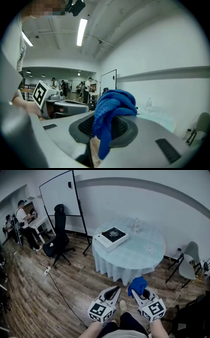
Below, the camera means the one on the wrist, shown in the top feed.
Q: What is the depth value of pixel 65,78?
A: Around 14.0 feet.
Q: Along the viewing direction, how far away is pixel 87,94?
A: It's about 8.3 feet away.
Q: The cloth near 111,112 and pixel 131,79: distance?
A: About 4.9 feet apart.
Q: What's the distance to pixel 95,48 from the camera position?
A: I'd say 7.7 feet.
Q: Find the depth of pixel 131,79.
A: Estimated at 4.5 feet.
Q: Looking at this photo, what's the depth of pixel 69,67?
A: Maybe 7.9 feet.
